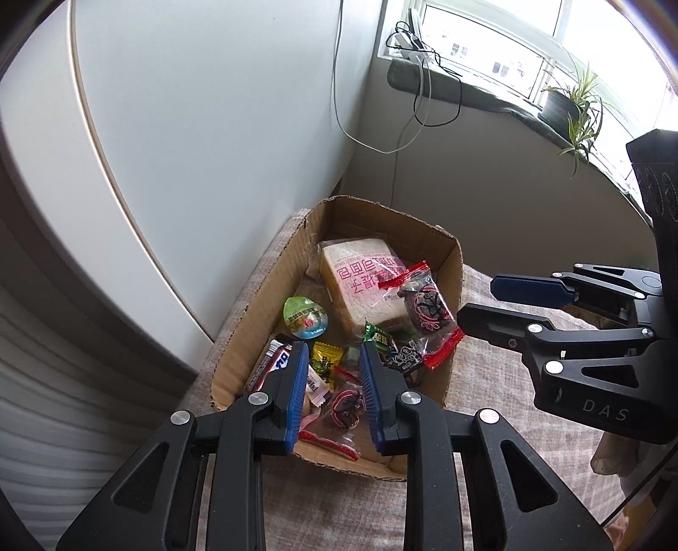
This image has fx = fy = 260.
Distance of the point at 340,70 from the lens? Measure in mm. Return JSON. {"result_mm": 314}
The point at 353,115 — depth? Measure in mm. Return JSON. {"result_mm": 499}
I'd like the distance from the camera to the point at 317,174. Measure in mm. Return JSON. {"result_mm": 433}
